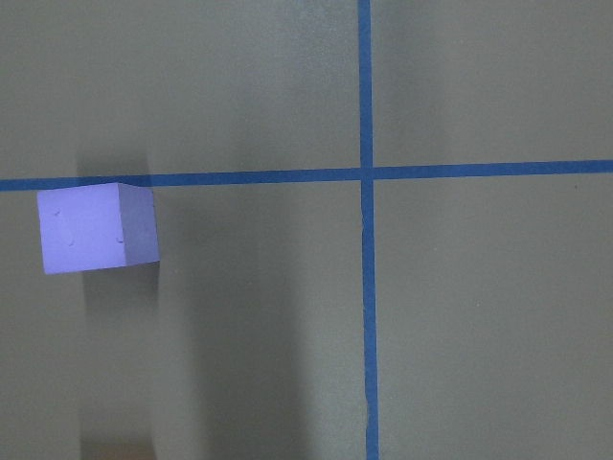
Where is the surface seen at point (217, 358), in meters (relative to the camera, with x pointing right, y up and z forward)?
(-0.074, -0.109, 0.369)

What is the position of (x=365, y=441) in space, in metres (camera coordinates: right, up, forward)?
(0.048, -0.175, 0.364)

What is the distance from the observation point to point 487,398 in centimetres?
35.8

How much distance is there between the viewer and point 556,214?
0.35m

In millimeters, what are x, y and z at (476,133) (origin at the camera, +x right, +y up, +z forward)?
(137, 76, 356)

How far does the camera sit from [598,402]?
1.158ft

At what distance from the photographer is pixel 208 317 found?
37.0 cm

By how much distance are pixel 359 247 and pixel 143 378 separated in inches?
8.38

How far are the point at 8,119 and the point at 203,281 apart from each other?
22.0 centimetres

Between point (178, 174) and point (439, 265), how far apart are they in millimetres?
228

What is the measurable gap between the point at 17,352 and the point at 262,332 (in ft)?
0.70

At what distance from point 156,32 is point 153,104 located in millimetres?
61

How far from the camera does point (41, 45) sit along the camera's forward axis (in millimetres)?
376

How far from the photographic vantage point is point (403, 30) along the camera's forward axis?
0.36 m

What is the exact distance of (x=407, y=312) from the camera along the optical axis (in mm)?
360

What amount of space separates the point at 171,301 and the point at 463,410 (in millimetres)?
256

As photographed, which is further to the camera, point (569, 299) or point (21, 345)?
point (21, 345)

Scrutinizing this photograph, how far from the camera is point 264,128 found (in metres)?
0.37

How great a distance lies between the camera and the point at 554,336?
35.4cm
